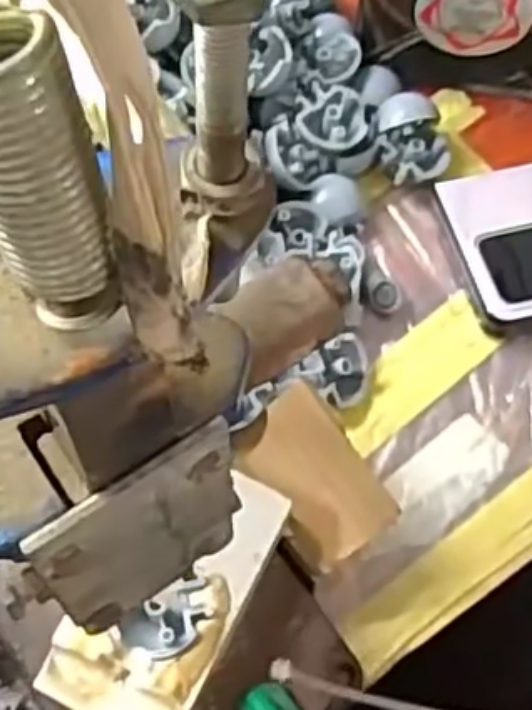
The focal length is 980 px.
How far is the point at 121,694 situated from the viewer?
0.374 meters

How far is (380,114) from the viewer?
52.3cm

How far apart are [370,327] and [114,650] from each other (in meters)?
0.209

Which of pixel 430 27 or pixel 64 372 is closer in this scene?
pixel 64 372

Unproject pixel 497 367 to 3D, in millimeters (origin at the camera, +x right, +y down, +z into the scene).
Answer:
(116, 6, 493)

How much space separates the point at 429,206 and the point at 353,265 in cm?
8.0

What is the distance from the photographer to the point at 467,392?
1.583 ft

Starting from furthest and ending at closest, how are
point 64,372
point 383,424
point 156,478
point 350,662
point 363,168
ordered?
point 363,168 > point 383,424 > point 350,662 > point 156,478 > point 64,372

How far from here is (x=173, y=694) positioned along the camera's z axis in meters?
0.364

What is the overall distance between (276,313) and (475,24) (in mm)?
323

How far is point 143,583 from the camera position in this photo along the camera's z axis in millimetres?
279

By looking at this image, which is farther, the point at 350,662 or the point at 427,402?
the point at 427,402

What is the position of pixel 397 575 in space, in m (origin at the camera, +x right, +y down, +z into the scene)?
(0.059, 0.099, 0.442)

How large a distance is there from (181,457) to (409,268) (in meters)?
0.322

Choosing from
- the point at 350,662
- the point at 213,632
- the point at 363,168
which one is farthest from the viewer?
the point at 363,168

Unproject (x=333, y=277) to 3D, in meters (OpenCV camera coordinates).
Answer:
(0.020, -0.023, 0.284)

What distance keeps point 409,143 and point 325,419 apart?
0.187 m

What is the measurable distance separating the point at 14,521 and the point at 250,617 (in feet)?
0.694

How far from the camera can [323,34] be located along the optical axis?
56.0 centimetres

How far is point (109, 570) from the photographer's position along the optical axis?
0.256 m

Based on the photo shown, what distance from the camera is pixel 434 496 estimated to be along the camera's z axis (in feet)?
1.507

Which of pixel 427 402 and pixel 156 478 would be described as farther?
pixel 427 402

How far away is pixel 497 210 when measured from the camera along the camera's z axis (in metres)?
0.507
